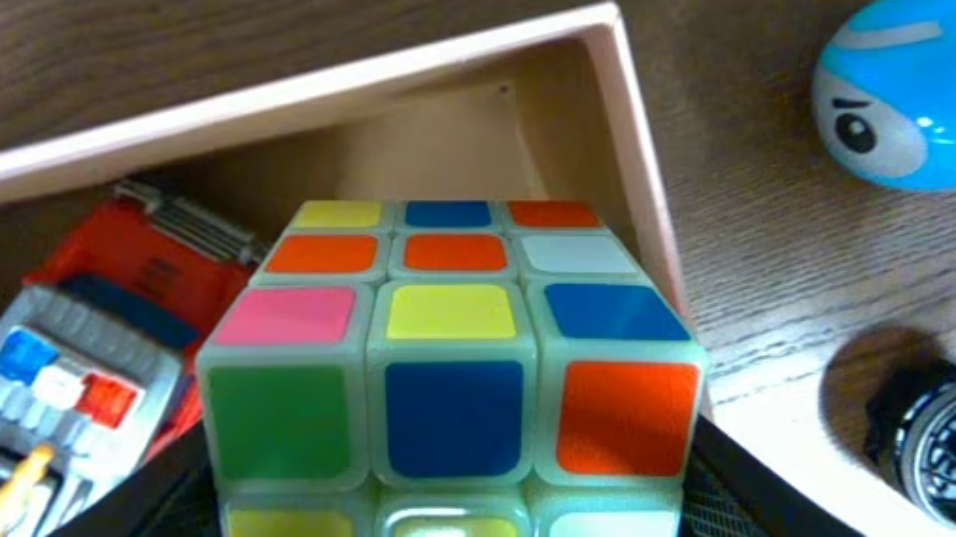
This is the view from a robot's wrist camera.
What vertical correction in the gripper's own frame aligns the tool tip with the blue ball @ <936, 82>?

Shift 1.2 in up.

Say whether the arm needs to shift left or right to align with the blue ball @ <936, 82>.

The blue ball @ <936, 82>? right.

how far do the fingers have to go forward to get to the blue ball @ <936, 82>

I'd say 3.4 in.

